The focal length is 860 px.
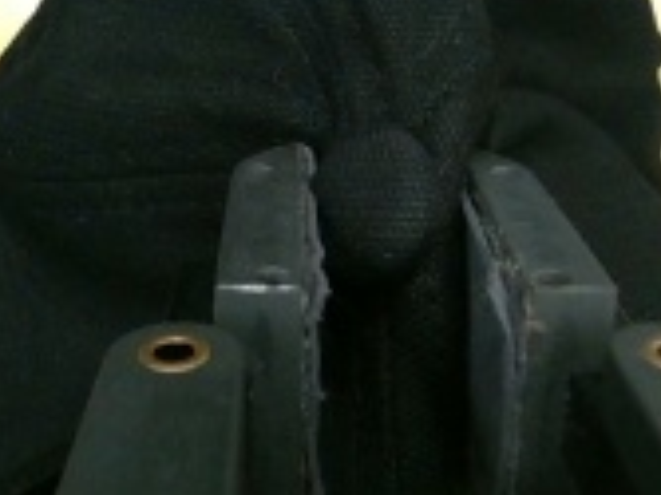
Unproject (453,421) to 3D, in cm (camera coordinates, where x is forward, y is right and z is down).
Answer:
(9.4, 1.3, 1.8)

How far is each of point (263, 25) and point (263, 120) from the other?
0.042ft

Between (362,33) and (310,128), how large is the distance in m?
0.013

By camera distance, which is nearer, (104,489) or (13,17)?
(104,489)

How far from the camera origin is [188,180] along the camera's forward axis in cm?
11.5

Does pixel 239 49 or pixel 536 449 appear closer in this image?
pixel 536 449

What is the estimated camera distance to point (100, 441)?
0.062 metres

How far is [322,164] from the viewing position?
0.101 m

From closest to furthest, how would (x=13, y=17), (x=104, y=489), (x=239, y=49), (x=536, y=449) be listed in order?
(x=104, y=489) → (x=536, y=449) → (x=239, y=49) → (x=13, y=17)

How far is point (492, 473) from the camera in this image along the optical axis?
8.6 cm

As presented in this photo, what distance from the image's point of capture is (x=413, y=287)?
3.64 inches

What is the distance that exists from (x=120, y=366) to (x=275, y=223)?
0.024 meters

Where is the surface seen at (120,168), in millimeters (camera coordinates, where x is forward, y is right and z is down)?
(118, -29, -11)

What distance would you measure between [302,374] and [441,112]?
3.4 centimetres

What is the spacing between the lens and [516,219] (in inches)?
3.43

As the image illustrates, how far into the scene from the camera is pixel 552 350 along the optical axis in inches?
3.03

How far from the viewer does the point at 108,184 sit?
0.120m

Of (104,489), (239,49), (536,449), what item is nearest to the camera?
(104,489)

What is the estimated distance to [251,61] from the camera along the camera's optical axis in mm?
108

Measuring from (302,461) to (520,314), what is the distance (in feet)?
0.081

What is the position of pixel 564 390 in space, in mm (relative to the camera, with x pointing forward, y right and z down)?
(79, 21, 12)

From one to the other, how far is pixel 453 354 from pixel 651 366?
0.026 m
